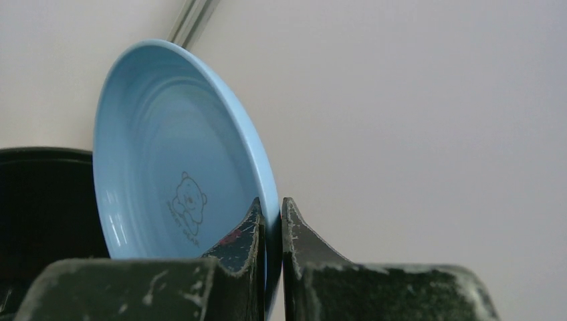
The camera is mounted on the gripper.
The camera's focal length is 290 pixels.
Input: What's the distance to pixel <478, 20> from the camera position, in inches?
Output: Around 11.0in.
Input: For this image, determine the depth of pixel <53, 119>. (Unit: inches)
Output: The depth is 19.3in.
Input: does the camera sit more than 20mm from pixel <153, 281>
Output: Yes.
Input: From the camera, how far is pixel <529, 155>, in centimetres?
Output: Pixel <529, 155> sits about 26.5cm away.
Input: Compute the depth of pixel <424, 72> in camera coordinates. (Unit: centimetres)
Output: It's roughly 30.8cm from the lens.
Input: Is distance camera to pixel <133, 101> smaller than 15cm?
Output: No.
